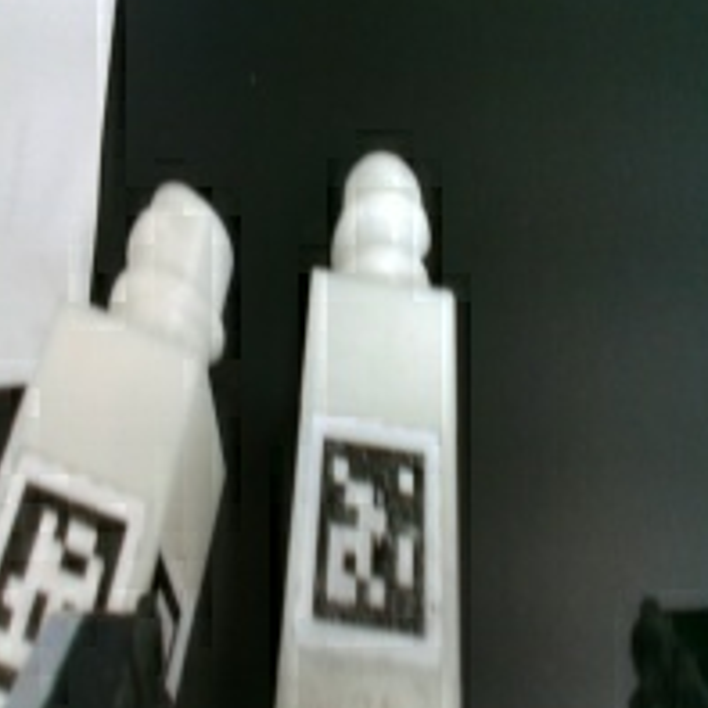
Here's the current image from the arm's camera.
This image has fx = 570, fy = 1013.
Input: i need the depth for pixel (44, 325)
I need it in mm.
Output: 147
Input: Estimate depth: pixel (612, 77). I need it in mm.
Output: 189
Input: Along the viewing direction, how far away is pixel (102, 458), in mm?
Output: 101
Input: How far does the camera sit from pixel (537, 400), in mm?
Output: 148
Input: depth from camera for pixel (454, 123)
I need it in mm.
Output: 178
